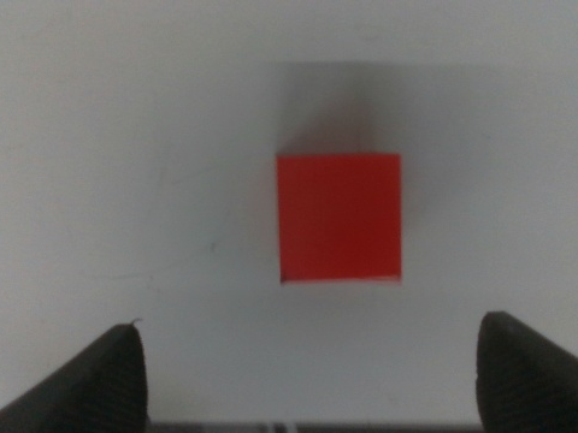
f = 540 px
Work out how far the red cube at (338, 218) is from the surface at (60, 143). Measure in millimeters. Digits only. 136
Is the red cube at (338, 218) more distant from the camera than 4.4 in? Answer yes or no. yes
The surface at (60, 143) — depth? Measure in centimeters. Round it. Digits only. 25
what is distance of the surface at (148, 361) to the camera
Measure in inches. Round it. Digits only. 10
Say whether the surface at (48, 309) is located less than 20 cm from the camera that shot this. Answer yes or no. no
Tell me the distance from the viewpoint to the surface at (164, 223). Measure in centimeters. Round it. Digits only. 26
